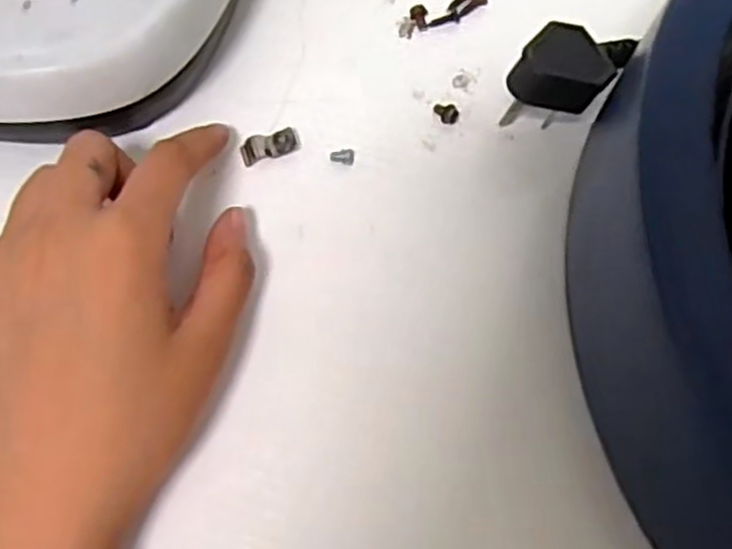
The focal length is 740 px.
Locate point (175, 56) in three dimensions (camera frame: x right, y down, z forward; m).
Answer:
(-0.070, -0.080, 0.266)

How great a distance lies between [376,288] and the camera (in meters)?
0.264

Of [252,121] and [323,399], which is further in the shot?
[252,121]

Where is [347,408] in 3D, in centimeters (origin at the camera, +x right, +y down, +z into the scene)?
(-0.7, 4.5, 24.5)

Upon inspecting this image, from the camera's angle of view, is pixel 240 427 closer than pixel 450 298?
Yes

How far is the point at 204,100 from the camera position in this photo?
29.1cm

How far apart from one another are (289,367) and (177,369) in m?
0.044

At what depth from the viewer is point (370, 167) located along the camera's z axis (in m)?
0.284

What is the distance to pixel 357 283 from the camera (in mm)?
264

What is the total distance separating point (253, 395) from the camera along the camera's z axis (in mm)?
241

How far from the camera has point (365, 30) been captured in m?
0.312

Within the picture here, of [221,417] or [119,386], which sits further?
[221,417]

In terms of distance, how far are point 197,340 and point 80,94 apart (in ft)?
0.321

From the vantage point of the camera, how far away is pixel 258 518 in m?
0.228

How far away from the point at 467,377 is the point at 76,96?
165 mm

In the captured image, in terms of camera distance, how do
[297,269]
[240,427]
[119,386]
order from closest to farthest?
[119,386] < [240,427] < [297,269]

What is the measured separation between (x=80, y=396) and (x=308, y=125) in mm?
142

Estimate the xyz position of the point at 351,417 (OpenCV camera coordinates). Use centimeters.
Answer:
(-0.5, 4.7, 24.4)

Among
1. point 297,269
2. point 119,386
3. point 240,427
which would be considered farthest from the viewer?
point 297,269

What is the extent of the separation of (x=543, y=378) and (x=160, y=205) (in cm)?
14.0

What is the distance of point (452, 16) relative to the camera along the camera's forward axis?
0.315 metres

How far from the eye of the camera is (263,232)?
26.9 centimetres

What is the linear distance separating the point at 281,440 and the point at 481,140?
0.140 metres
